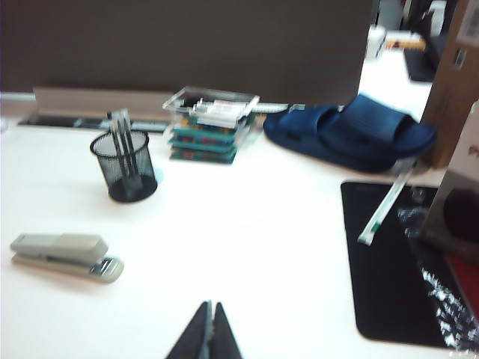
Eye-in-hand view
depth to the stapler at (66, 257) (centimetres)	46.6
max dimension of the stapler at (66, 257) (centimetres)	15.3
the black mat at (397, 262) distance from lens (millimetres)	451
